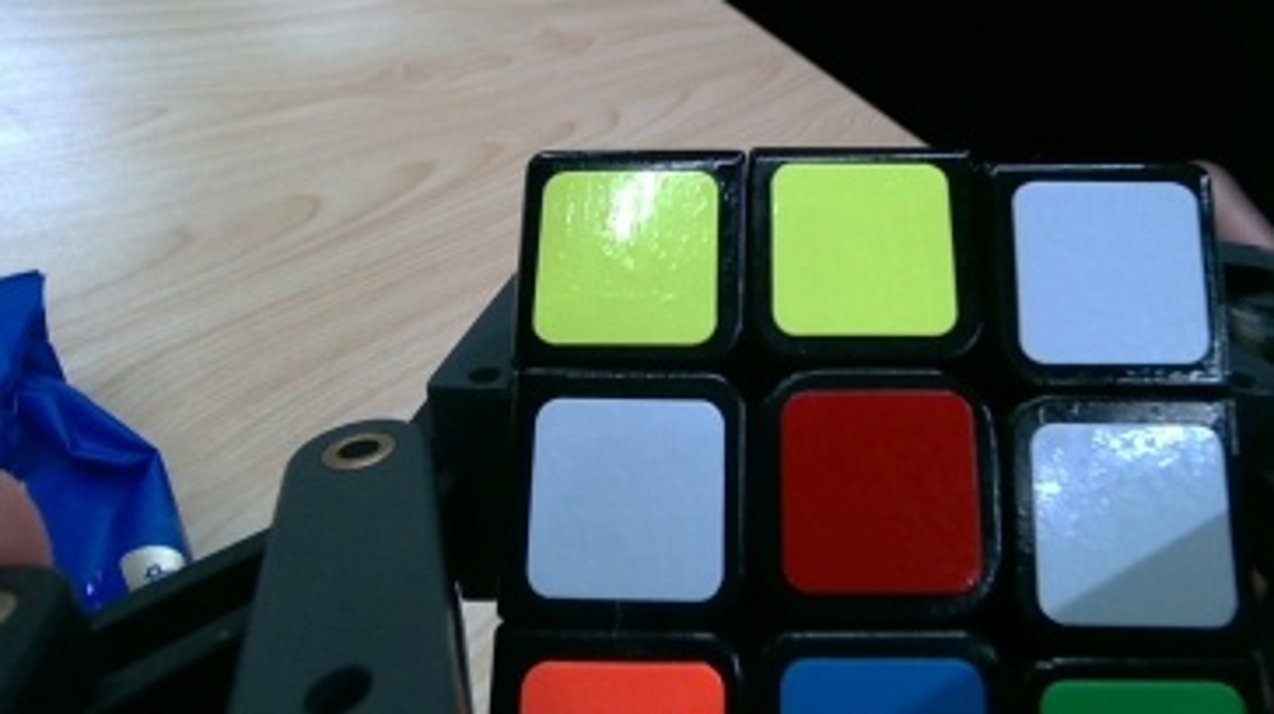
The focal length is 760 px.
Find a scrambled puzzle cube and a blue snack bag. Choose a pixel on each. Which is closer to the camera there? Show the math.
Scrambled puzzle cube: pixel (876, 400), depth: about 7.1 cm
Blue snack bag: pixel (71, 470), depth: about 15.4 cm
Depths: 7.1 < 15.4
Closer: scrambled puzzle cube
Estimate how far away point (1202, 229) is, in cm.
7.2
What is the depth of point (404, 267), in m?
0.268
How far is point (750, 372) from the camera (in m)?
0.073
